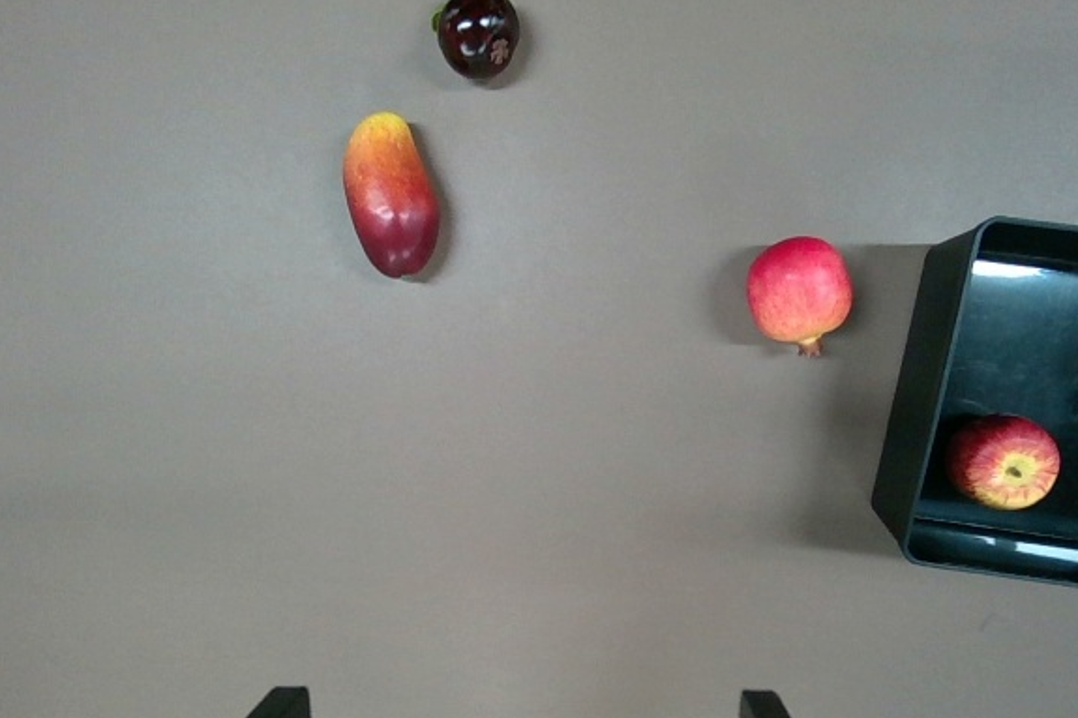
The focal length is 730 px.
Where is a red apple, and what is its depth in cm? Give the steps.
Position in the image: (1003, 456)
Edge pixels: (1003, 415), (1003, 508)
Apparent span = 508 - 415 = 93 px
Actual span: about 7.0 cm
Depth = focal length * actual span / apparent span = 730 * 7.0 / 93 = 54.9 cm
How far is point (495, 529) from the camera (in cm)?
64.2
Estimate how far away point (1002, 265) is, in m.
0.567
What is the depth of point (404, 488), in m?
0.640
